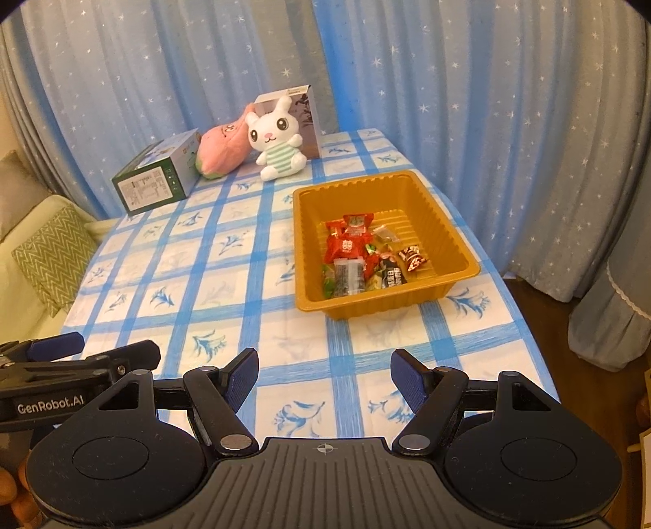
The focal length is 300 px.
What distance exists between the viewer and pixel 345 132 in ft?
2.848

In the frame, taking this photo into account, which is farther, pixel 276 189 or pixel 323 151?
pixel 323 151

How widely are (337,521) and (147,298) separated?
0.550 meters

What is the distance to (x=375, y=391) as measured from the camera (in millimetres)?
315

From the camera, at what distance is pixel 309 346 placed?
1.218ft

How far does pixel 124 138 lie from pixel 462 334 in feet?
4.529

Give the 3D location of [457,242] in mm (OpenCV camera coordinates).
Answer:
(169, -50, 359)

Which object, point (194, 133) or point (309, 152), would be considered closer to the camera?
point (309, 152)

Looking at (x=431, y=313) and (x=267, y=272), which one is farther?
(x=267, y=272)

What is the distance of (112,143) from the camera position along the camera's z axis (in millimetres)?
1012

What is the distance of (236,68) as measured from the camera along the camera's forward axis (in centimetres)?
79.2

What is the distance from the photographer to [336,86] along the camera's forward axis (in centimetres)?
80.4

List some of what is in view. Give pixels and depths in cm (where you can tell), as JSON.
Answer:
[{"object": "pink plush", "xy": [221, 156], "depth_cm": 70.9}, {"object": "orange-brown plastic tray", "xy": [441, 219], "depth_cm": 39.6}, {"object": "green box", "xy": [159, 179], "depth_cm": 67.4}, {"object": "blue-checked tablecloth", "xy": [203, 293], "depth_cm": 46.9}, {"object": "white rabbit plush", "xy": [276, 140], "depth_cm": 63.2}, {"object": "sofa cushion", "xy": [53, 252]}]

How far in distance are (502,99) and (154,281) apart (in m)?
1.060

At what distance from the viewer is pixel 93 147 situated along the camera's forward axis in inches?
40.42

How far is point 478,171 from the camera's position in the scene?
2.934 ft

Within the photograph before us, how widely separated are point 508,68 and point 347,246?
2.647 ft

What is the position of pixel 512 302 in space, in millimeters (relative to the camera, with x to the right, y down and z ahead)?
(253, 27, 355)
